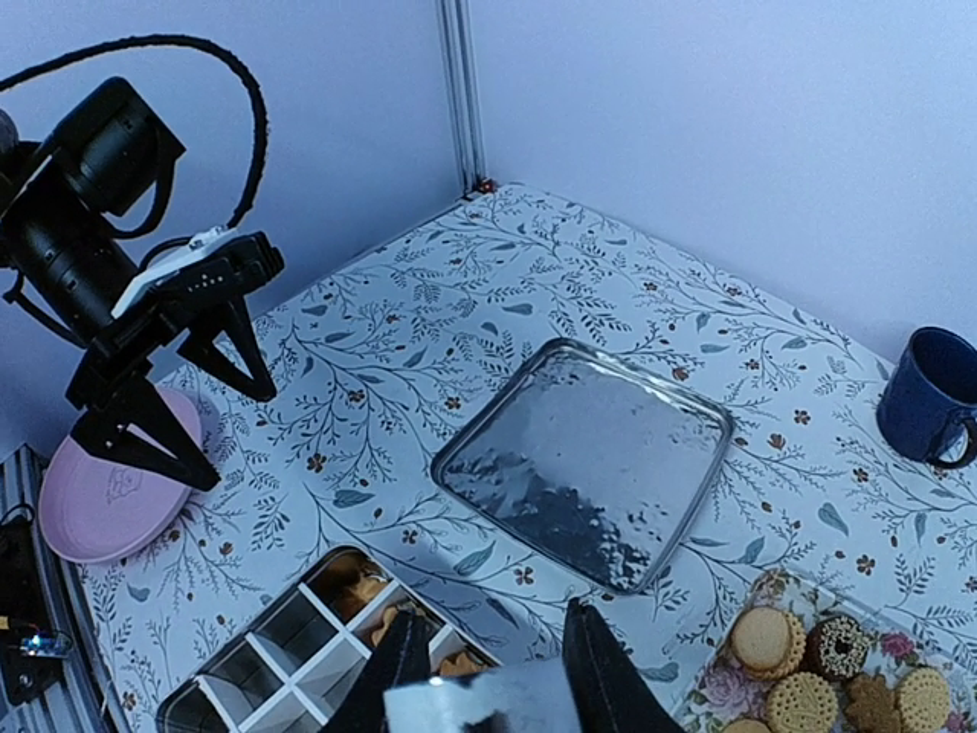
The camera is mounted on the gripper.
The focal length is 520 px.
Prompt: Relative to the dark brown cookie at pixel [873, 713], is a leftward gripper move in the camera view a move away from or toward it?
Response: away from

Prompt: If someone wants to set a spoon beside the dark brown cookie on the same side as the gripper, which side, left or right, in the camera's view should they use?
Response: left

